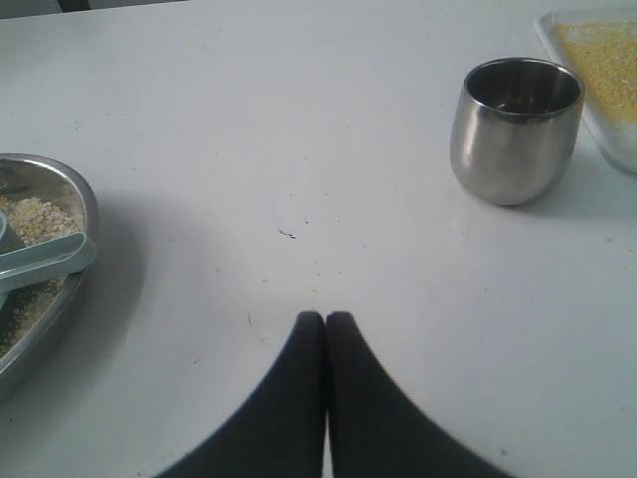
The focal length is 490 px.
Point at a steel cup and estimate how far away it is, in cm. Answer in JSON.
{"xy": [513, 134], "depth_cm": 28.1}
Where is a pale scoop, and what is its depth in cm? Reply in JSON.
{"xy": [45, 261], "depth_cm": 26.7}
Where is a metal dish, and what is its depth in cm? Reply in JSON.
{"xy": [85, 204], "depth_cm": 30.1}
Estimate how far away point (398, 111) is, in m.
0.425
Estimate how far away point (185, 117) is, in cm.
44.7
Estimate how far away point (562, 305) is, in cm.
27.0
